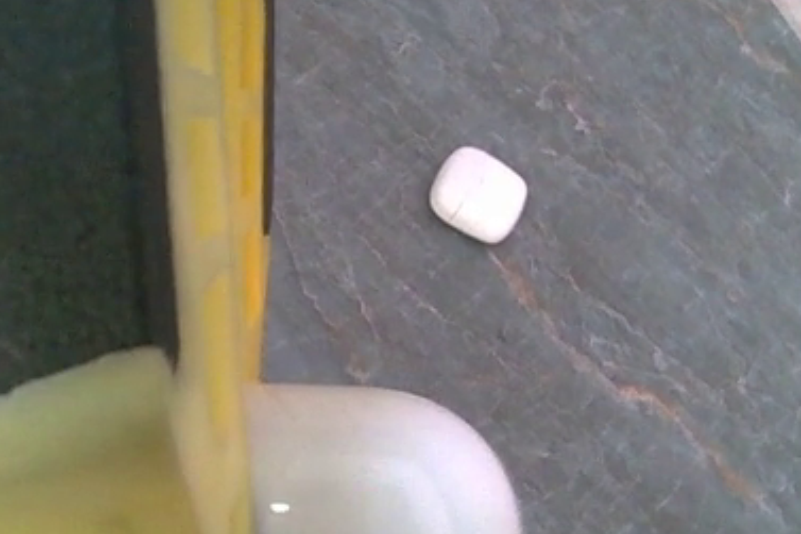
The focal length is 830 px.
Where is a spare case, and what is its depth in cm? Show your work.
Pixel: (476, 196)
Endpoints: (439, 173), (519, 218)
Apparent span = sqrt((519 - 439)^2 + (218 - 173)^2) = 92 px
Physical span ≈ 4.5 cm
Distance from the camera = focal length * physical span / apparent span = 830 * 4.5 / 92 = 40.6 cm
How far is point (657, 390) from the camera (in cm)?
40.8
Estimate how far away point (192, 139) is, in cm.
4.9
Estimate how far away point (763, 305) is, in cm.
45.1
